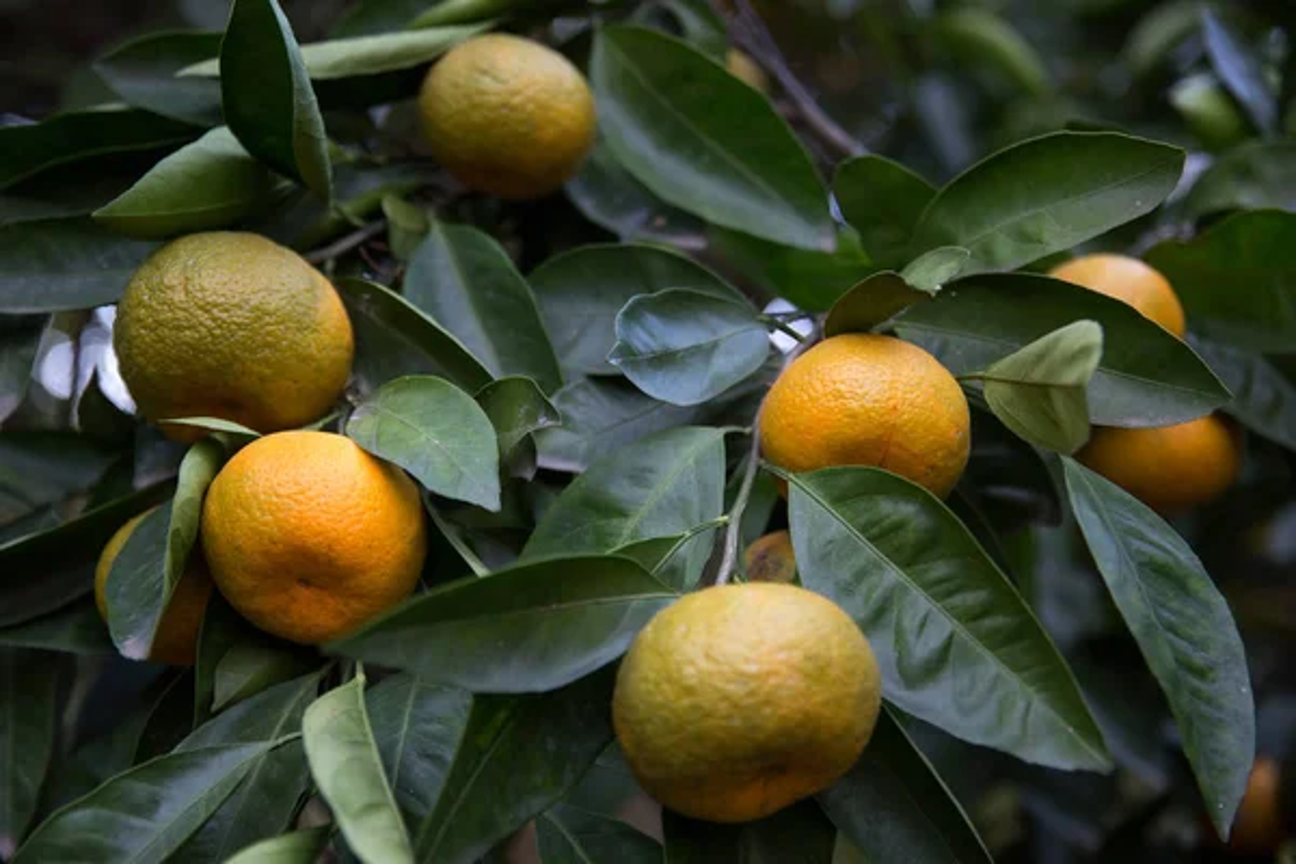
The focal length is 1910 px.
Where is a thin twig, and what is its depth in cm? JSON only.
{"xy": [346, 243], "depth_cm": 61.5}
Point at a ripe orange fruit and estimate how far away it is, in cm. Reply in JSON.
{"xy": [744, 700], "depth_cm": 43.9}
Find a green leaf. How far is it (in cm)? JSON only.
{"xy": [1176, 633], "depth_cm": 50.5}
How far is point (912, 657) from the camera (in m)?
0.482
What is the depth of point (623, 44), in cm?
67.2
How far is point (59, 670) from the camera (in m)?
0.597
